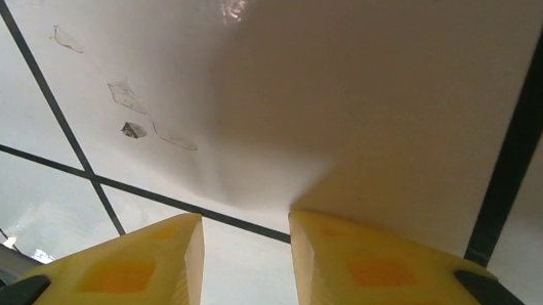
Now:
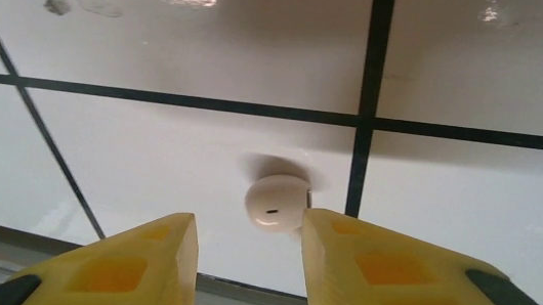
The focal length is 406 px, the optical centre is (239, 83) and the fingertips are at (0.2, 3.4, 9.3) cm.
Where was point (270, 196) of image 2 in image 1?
out of view
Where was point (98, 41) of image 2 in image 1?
[172, 164]
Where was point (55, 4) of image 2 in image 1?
[132, 128]
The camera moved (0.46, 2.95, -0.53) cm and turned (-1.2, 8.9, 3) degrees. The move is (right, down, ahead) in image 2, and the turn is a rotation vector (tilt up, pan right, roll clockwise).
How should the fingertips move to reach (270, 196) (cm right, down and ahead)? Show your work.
Match in image 1: out of view, so can't triangulate
Estimated depth ≈ 10.8 cm
Right of the camera = (x − centre x) × depth / focal length = (270 − 239) × 10.8 / 406 = 0.8 cm
Down from the camera = (y − centre y) × depth / focal length = (196 − 83) × 10.8 / 406 = 3.0 cm
From the fingertips = (right, down, depth) − fingertips = (0.8, 3.0, 10.8) − (0.2, 3.4, 9.3) = (0.6, -0.4, 1.5) cm
Between the fingers? no
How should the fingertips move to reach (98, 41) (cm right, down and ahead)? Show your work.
Match in image 1: (172, 164)
Lens distortion: small
Without the rotation = (172, 164) rotated by (1.2, -8.9, -3) degrees = (110, 163)
Parallax in y = 163 − 41 = 122 px
Pixels from centre = 163 − 83 = 80 px
Depth = (focal length × move down − pixels from centre × move ahead) / parallax = (406 × 2.95 − 80 × (-0.53)) / 122 = (1197.7 − (-42.4)) / 122 = 1240.1 / 122 = 10.2 cm
Right of the camera = (x − centre x) × depth / focal length = (98 − 239) × 10.2 / 406 = -3.5 cm
Down from the camera = (y − centre y) × depth / focal length = (41 − 83) × 10.2 / 406 = -1.1 cm
From the fingertips = (right, down, depth) − fingertips = (-3.5, -1.1, 10.2) − (0.2, 3.4, 9.3) = (-3.7, -4.5, 0.9) cm
Between the fingers? no
